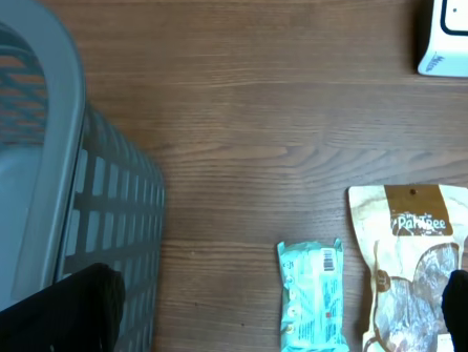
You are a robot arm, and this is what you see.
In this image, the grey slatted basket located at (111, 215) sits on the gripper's left.
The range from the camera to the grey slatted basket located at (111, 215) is 24 centimetres.
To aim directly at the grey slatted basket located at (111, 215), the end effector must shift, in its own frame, down.
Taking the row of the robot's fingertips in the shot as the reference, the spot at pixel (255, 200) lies above it.
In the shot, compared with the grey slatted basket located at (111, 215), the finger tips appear lower.
